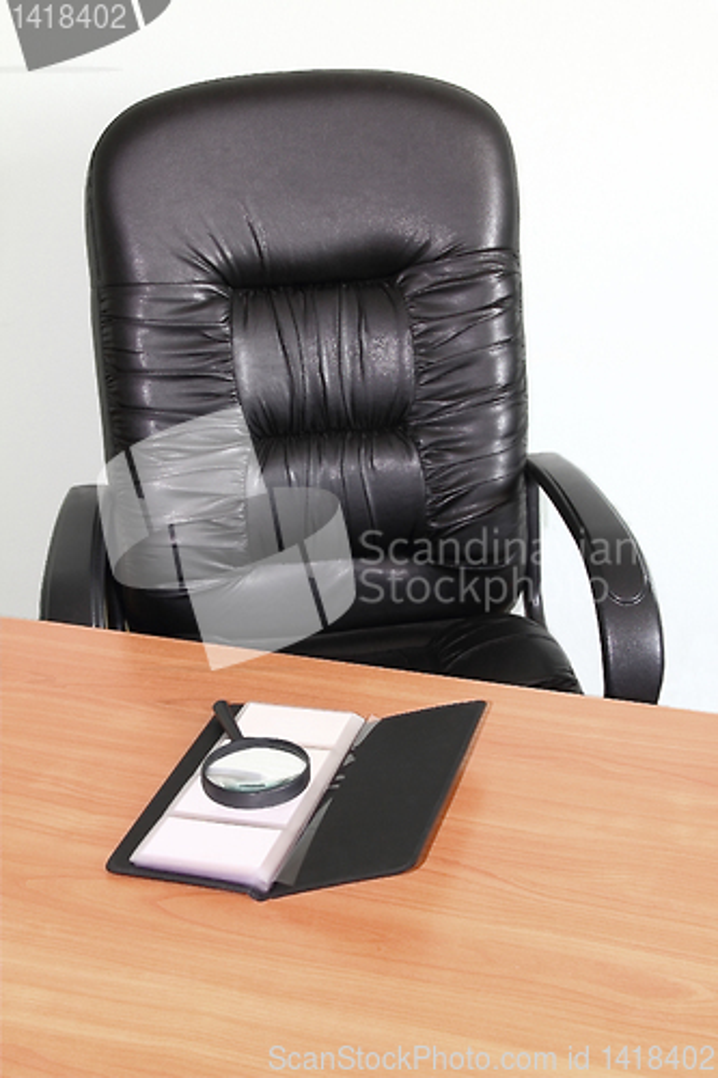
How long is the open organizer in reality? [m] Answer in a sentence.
A ruler laid along the open organizer would read about 0.28 m.
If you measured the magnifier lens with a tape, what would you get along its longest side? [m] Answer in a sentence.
At full length, the magnifier lens measures close to 0.08 m.
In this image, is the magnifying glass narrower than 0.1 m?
yep
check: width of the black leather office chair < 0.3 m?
nope
